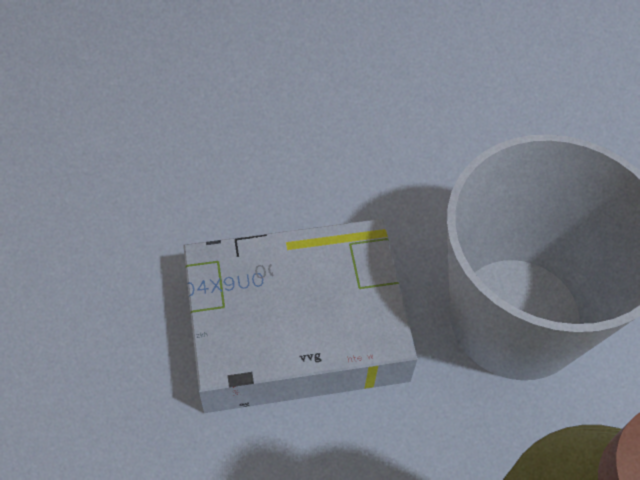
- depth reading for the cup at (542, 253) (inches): 15.7
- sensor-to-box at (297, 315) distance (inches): 14.4
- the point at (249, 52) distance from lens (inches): 18.6
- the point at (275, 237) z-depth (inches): 15.1
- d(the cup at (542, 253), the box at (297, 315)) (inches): 4.6
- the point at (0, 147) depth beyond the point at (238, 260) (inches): 2.3
